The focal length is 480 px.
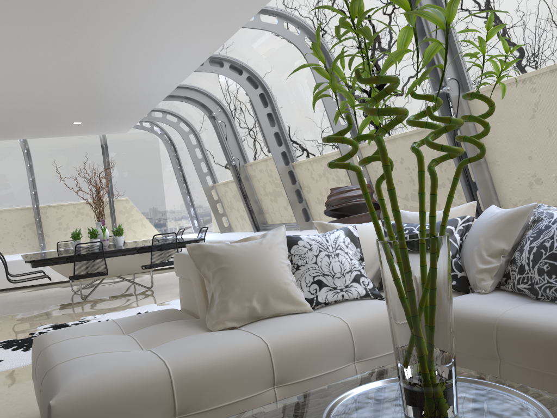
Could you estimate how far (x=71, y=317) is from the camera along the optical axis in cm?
607

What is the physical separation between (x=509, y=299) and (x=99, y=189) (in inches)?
277

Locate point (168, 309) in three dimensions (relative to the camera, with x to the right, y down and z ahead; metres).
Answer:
(-0.72, 0.66, 3.16)

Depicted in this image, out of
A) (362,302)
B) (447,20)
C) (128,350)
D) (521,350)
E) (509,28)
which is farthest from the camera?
(509,28)

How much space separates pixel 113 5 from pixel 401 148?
311cm

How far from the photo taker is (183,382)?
1971 millimetres

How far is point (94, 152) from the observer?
10.6 meters

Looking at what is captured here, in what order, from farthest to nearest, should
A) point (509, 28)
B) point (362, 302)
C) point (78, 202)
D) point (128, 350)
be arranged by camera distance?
point (78, 202)
point (509, 28)
point (362, 302)
point (128, 350)

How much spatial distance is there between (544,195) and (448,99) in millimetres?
1143

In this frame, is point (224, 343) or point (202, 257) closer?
point (224, 343)

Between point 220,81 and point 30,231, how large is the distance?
235 inches

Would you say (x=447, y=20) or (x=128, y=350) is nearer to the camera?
(x=447, y=20)

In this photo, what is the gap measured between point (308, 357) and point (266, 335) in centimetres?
22

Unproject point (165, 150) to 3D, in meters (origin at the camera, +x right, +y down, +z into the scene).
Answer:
(-2.58, -1.33, 10.98)

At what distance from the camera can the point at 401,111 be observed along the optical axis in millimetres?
1243

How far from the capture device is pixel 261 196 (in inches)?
325

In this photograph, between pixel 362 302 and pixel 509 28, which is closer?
pixel 362 302

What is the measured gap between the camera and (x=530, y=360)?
6.80ft

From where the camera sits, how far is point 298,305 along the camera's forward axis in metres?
2.62

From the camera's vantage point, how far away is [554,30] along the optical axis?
140 inches

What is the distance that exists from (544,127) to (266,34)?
3.37 meters

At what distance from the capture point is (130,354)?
2.16 meters

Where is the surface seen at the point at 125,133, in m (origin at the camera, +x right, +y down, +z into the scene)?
(-3.33, -1.64, 10.48)
